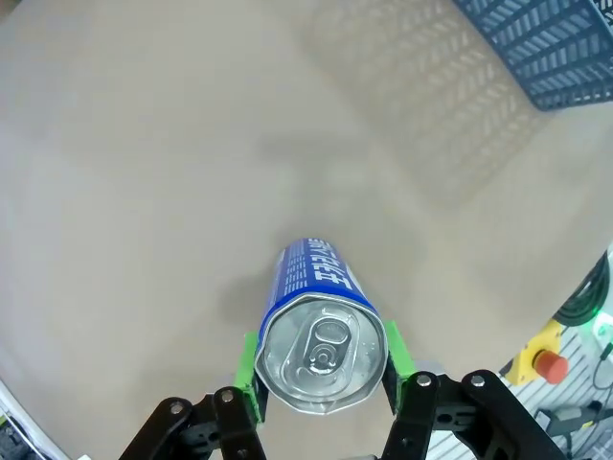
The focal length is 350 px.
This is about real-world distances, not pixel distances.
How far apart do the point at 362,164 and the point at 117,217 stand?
189 mm

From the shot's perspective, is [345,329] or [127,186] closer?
[345,329]

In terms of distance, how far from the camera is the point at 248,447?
76 millimetres

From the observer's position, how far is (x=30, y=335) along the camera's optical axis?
24.3 cm

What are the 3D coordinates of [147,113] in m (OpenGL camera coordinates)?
(-0.120, 0.091, -0.232)

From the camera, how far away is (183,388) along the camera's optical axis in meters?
0.26

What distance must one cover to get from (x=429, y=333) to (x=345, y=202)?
0.419ft

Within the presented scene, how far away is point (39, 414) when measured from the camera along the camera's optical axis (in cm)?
25.2

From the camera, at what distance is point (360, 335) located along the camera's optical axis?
0.388ft

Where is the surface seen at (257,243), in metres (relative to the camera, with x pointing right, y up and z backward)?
(-0.036, -0.006, -0.249)

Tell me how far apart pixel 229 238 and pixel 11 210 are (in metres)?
0.21

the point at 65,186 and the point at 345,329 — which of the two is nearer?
the point at 345,329

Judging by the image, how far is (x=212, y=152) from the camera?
0.784 feet

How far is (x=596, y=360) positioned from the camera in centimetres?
43.7

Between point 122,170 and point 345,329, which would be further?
point 122,170

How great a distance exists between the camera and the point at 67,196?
23.4 cm

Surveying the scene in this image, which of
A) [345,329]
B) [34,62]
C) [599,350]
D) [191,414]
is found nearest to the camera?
[191,414]

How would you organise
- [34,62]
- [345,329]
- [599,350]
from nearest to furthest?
[345,329] → [34,62] → [599,350]

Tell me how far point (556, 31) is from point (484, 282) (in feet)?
0.68

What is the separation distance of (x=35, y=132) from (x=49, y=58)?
2.68 inches

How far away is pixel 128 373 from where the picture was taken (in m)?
0.25

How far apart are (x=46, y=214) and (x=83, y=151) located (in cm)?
6.3

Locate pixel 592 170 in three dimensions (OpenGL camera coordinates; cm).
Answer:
(28.7, 6.6, -26.1)
